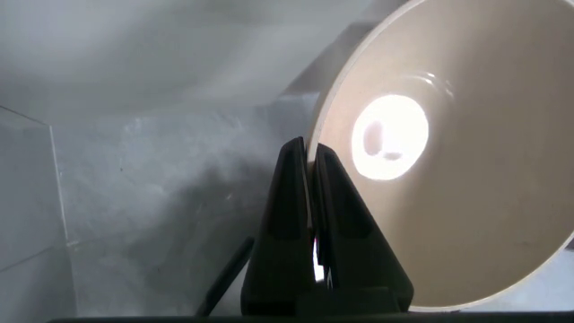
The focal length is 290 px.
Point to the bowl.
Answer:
[448,161]

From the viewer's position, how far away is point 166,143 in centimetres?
65.3

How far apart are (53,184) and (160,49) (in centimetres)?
44.3

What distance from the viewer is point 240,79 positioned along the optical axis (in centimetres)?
46.1

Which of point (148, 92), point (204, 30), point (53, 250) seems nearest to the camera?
point (204, 30)

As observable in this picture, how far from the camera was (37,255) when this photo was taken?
47.3cm

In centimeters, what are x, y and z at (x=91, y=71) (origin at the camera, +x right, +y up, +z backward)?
(-21.4, 10.4, -32.2)

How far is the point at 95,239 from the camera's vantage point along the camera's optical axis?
1.973 ft

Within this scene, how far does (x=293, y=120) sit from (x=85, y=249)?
21.26 inches

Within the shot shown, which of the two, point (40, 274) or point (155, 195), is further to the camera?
point (155, 195)

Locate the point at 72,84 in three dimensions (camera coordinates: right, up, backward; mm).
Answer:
(-254, 97, -347)

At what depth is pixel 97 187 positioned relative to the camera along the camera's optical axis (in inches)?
23.86

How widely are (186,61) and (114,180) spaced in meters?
0.393

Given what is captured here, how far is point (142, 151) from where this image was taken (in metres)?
0.636

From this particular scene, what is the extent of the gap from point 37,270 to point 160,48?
429 mm

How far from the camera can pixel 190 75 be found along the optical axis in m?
0.401

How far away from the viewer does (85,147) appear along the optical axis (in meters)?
0.602

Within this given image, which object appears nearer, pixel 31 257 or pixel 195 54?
pixel 195 54
